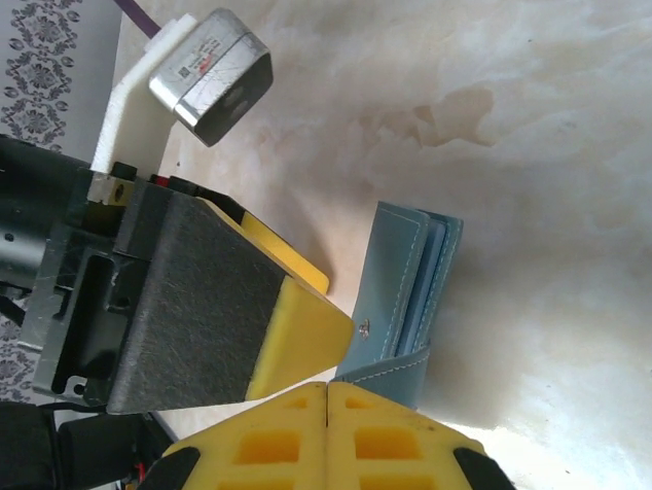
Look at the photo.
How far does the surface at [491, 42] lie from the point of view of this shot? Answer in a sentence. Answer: The depth is 17.7 cm.
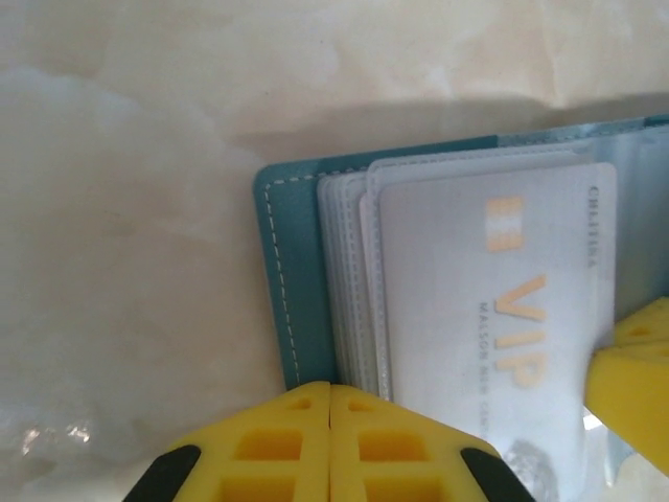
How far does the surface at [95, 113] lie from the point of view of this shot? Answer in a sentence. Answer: The depth is 7.7 cm.
